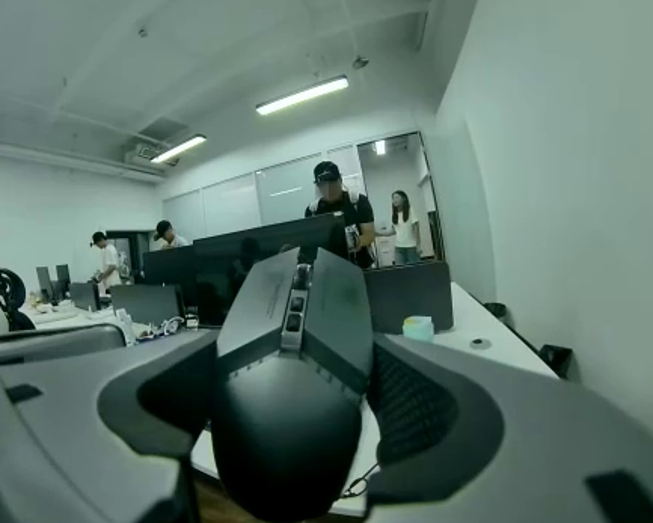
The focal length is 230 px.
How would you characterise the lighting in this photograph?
Bright indoor lighting with a greenish tint.

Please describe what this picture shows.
The picture shows a close wrist-level view of a dark object between grey gripper parts, with desks, monitors and several people in a white-walled office behind it.

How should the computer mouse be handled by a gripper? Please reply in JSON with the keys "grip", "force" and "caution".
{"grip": "hold it by its two sides", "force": "gentle but firm", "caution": "avoid pressing the buttons or scroll wheel"}

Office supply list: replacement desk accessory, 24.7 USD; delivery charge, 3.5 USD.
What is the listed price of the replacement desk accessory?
24.7 USD

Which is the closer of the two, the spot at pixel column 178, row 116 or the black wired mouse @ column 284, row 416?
black wired mouse @ column 284, row 416

